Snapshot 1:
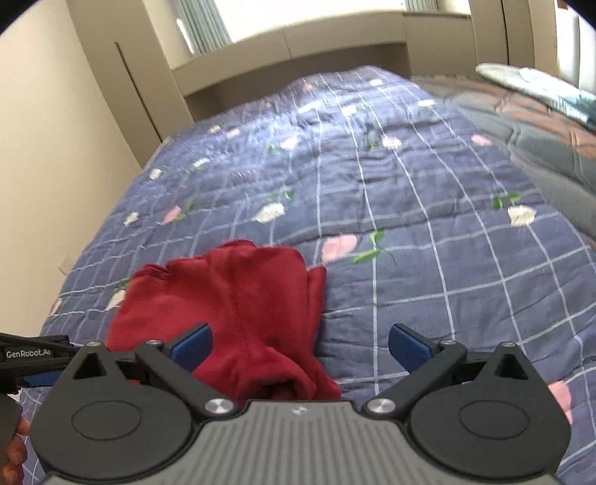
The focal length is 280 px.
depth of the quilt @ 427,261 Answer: 270 mm
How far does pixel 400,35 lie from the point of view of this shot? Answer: 1098 mm
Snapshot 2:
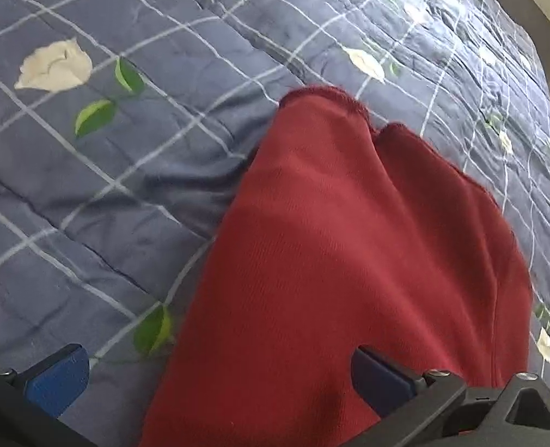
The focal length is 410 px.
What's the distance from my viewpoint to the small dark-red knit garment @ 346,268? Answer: 187 mm
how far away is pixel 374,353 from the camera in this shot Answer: 133 mm
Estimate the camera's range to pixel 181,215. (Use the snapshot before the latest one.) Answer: 498 mm
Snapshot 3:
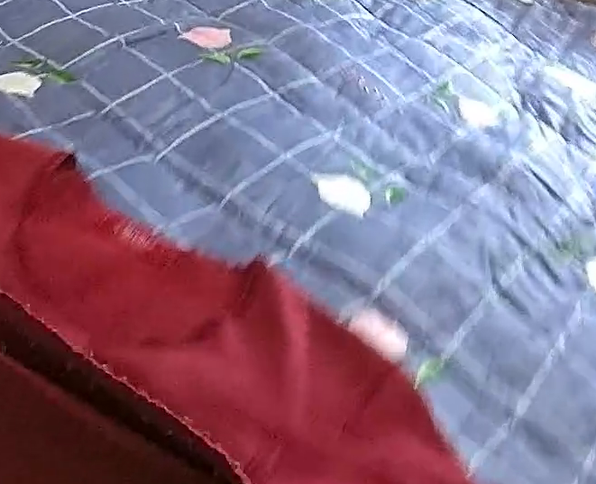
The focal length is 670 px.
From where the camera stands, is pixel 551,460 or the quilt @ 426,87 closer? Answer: Pixel 551,460
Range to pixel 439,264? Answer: 521 mm
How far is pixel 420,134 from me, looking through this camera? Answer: 660 mm
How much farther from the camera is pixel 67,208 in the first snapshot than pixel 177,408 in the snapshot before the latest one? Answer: 933 mm
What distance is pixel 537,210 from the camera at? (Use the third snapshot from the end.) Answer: 269 mm
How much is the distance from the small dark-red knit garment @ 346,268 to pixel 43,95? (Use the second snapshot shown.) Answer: 189 mm
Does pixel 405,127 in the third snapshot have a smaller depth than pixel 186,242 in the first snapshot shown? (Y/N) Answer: N
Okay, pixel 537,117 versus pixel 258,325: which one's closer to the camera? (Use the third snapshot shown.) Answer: Pixel 258,325
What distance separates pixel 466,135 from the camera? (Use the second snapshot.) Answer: 427 mm
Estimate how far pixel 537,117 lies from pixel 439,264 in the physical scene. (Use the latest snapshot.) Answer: 357 mm
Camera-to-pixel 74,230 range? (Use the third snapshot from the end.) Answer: 1119 mm
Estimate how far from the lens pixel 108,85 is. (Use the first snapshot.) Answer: 1203 mm
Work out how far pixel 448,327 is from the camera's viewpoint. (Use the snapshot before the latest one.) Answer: 218 mm
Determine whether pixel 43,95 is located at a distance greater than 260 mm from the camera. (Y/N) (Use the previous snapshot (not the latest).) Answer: N
